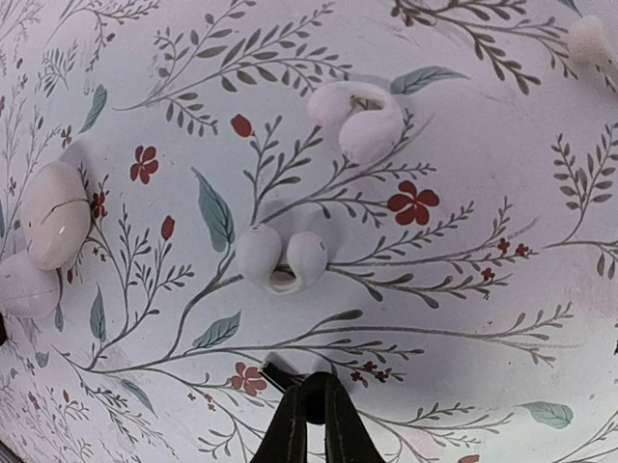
Is pixel column 59, row 133 farther from the camera than pixel column 565, row 116, or is it the other way around? Answer in a sentence.
I think pixel column 59, row 133.
Range to pixel column 234, row 422? Tell me briefly.
0.121 m.
Please tell me the depth of pixel column 423, row 93 as seen from the camera. Tell me briefly.
0.090 m from the camera.
